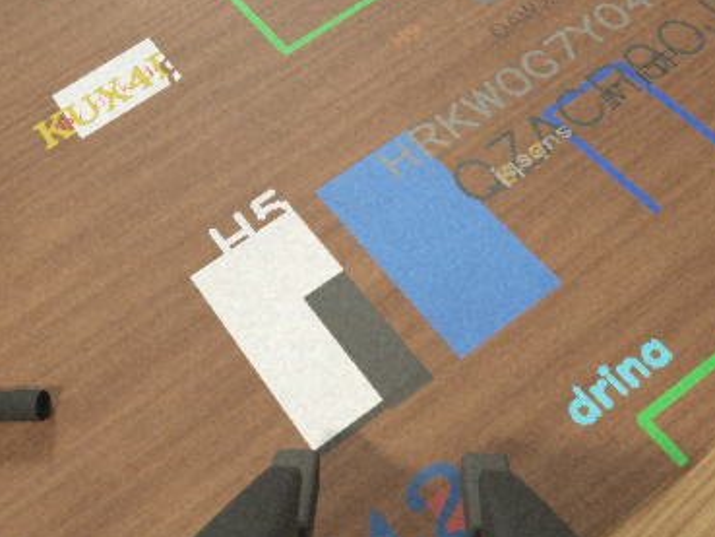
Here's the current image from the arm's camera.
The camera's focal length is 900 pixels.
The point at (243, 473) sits 17 centimetres from the camera.
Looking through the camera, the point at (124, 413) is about 18 centimetres away.
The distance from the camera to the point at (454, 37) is 21 centimetres.
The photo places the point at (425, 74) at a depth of 21 centimetres.
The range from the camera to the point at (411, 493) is 16 centimetres.
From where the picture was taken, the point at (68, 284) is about 19 centimetres away.
